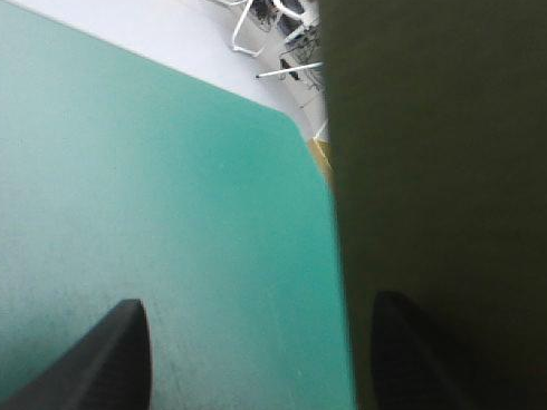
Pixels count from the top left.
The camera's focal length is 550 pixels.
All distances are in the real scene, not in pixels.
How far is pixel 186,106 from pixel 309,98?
133.8 inches
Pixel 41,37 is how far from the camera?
20.3 inches
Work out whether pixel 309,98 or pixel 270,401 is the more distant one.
pixel 309,98
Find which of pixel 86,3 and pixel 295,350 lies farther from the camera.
pixel 86,3
